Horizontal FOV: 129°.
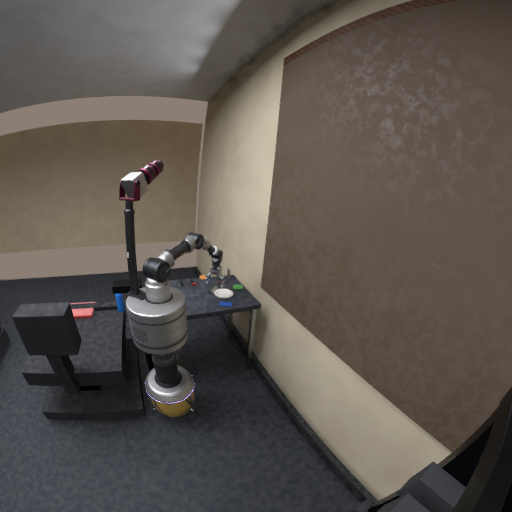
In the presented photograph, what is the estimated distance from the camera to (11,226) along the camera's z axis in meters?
3.476

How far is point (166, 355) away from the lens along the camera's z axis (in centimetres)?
123.3

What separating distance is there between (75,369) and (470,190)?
2.181m

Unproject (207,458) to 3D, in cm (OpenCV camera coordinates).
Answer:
(-33.2, 138.7, 110.3)

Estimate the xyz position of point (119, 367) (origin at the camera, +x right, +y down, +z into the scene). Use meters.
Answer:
(-0.880, 0.718, 1.166)

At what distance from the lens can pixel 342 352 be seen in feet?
3.589

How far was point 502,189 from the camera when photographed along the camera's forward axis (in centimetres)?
39.0

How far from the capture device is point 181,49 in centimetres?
154.2

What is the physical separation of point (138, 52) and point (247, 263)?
254.2cm

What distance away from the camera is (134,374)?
1585 millimetres

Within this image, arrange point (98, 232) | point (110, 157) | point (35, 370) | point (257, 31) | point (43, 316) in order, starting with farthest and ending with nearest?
point (98, 232) > point (110, 157) > point (257, 31) > point (35, 370) > point (43, 316)

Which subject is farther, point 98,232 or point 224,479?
point 98,232

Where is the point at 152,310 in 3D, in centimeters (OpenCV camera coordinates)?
(-52.2, 27.5, 104.8)

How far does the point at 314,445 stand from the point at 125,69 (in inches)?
163.26

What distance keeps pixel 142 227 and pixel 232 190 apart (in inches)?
158.15

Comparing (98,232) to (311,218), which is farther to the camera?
(98,232)

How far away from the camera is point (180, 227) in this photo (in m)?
5.854

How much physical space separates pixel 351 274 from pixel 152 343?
1071mm

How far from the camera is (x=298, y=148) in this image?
51.92 inches

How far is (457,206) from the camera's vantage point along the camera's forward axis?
1.823ft

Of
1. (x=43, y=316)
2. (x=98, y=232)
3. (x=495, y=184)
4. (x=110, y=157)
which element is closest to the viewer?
(x=495, y=184)

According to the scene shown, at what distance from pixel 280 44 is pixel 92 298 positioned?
384.9 cm

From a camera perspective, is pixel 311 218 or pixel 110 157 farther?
pixel 110 157
